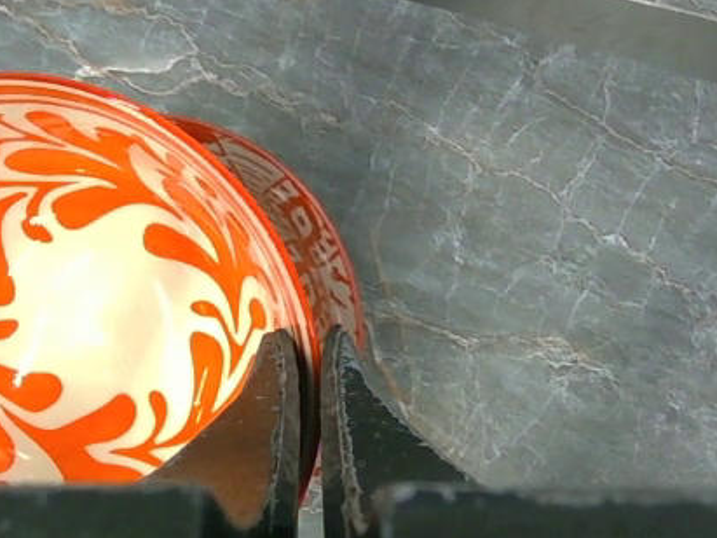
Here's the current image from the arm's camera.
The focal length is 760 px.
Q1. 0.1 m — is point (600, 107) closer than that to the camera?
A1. no

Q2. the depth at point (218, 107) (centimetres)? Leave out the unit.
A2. 25.1

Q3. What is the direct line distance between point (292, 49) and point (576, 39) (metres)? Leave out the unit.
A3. 0.099

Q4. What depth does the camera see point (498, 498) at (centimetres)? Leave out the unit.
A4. 3.5

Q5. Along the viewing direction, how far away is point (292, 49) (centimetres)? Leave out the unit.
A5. 25.4

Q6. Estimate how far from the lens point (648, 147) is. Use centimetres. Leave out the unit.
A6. 25.2

